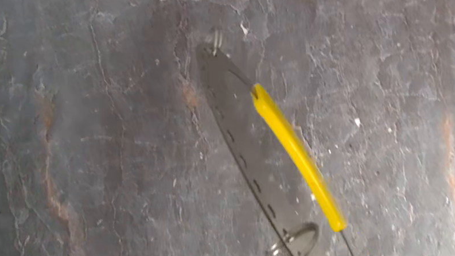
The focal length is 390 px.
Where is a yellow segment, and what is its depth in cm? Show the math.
Pixel: (267, 108)
Edge pixels: (253, 86), (343, 228)
Span in pixels = sqrt((343 - 253)^2 + (228 - 86)^2) = 168 px
Actual span ≈ 10.2 cm
Distance from the camera = focal length * actual span / span in pixels = 390 * 10.2 / 168 = 23.7 cm
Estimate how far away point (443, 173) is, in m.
0.243
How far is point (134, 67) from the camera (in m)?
0.261
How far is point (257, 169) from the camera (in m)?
0.251
